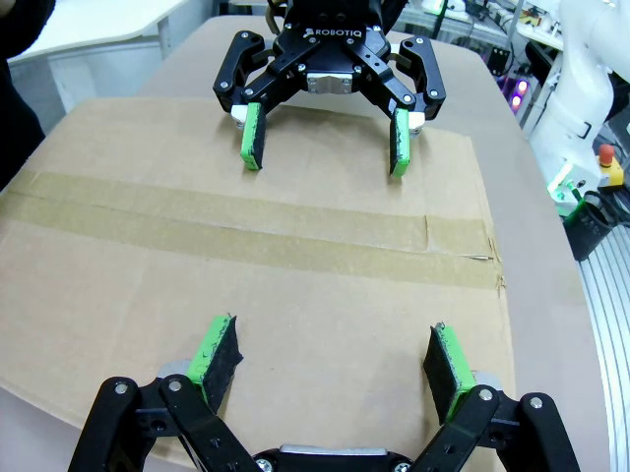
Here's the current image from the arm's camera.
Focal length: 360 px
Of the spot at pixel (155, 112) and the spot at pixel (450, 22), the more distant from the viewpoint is the spot at pixel (450, 22).
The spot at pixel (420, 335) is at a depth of 0.16 metres.
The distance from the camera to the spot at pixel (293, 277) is 0.17 metres.
